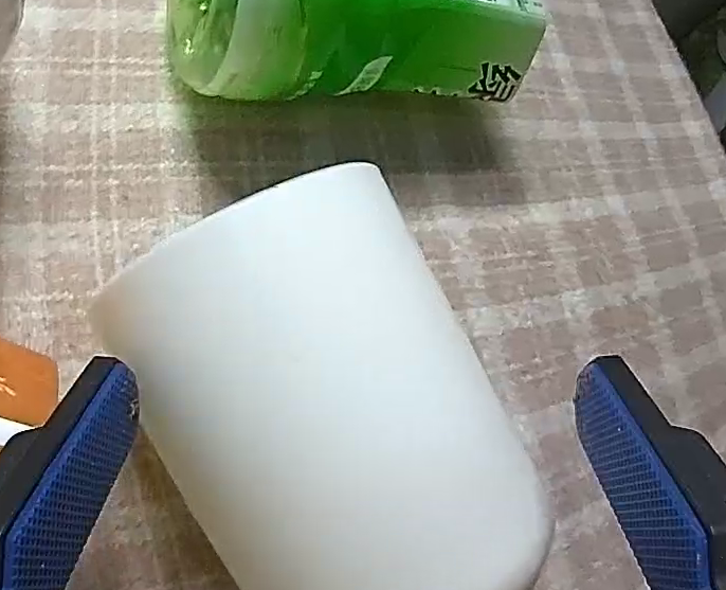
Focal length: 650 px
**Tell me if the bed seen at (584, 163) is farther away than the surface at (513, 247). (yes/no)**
yes

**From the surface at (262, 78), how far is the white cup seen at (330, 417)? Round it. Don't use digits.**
four inches

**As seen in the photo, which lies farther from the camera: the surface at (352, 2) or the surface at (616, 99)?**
the surface at (616, 99)

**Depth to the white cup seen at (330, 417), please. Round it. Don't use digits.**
four inches

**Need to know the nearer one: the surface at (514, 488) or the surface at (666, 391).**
the surface at (514, 488)

